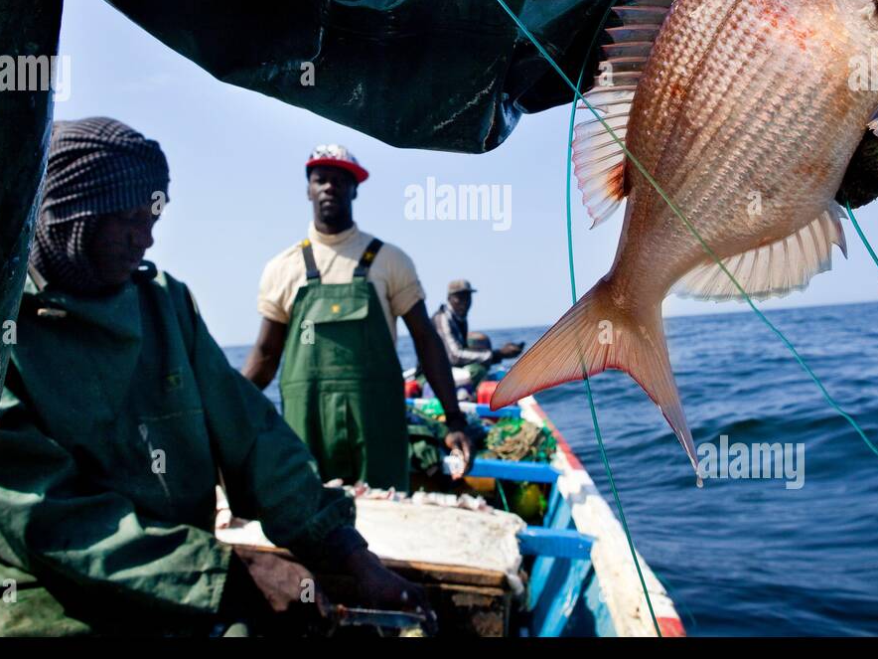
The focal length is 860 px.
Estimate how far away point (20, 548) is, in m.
1.05
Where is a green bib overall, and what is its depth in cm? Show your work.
Location: (346, 380)
Edges: (307, 240), (371, 485)
Apparent size = sqrt((371 - 307)^2 + (485 - 240)^2) = 253 px
True size ≈ 63.9 cm
Distance from the camera = focal length * true size / apparent size = 860 * 63.9 / 253 = 217.2 cm
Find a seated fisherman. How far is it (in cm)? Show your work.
Location: (133, 432)
Edges: (67, 122), (172, 630)
Apparent size = sqrt((172 - 67)^2 + (630 - 122)^2) = 519 px
True size ≈ 73.0 cm
Distance from the camera = focal length * true size / apparent size = 860 * 73.0 / 519 = 121.0 cm
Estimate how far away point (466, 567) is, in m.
1.37
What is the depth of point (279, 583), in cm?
124.8
